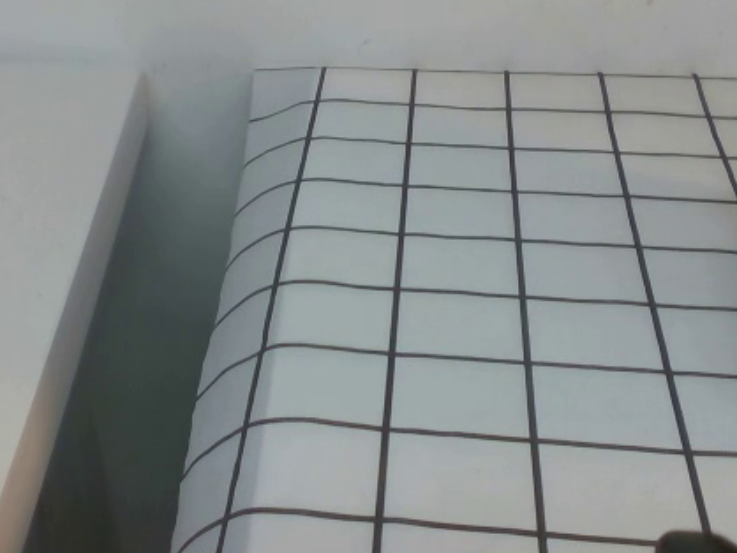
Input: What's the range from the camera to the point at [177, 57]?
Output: Its depth is about 57.2 cm.
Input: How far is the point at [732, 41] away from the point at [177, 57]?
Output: ~28.6 cm
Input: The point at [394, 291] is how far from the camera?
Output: It's roughly 41.3 cm from the lens.
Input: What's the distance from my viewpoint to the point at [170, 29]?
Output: The point at [170, 29] sits about 56.3 cm away.
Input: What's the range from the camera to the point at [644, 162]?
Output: Roughly 49.6 cm from the viewpoint.
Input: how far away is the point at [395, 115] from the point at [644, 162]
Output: It's about 12.0 cm.
